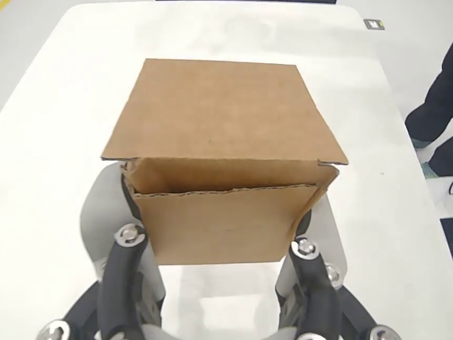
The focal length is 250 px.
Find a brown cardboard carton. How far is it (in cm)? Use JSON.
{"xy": [228, 152], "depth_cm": 9.8}
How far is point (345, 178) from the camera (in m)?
0.30
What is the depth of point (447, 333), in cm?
22.2
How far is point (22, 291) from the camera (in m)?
0.25
